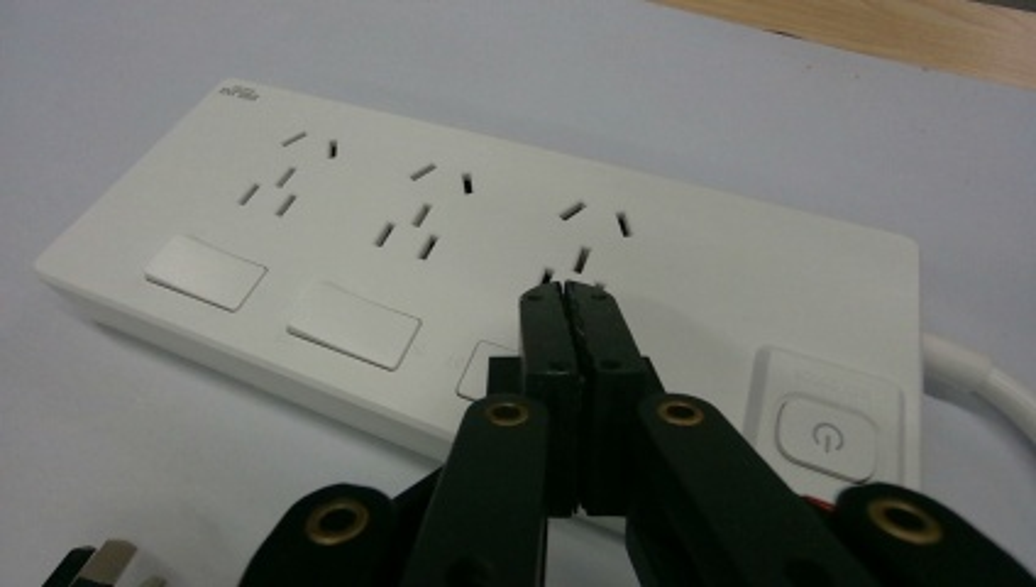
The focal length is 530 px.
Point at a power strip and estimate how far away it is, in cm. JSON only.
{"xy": [318, 245], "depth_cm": 13.6}
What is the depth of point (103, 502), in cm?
12.8
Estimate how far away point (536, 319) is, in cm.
9.0
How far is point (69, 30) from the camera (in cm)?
24.4
